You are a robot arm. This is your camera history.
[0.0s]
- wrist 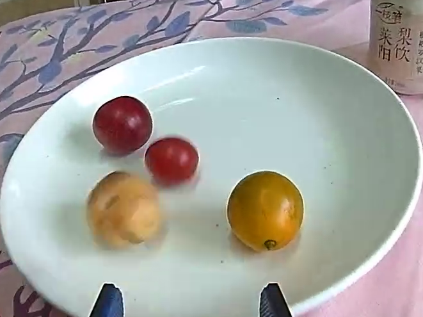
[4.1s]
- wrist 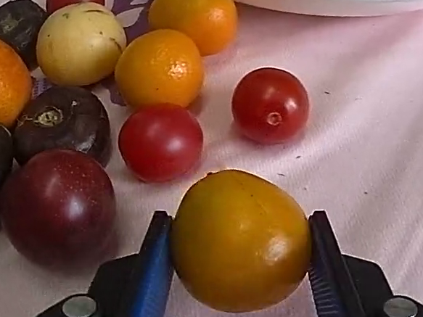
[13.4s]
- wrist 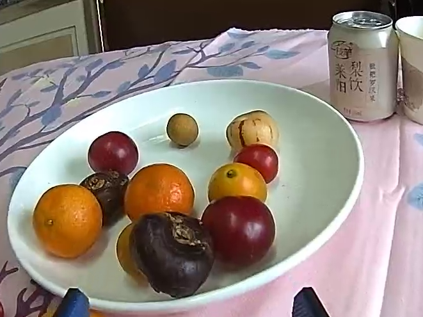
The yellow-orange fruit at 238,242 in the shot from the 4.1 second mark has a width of 3.5 centimetres.
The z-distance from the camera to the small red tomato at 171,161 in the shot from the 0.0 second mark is 22.7 centimetres.
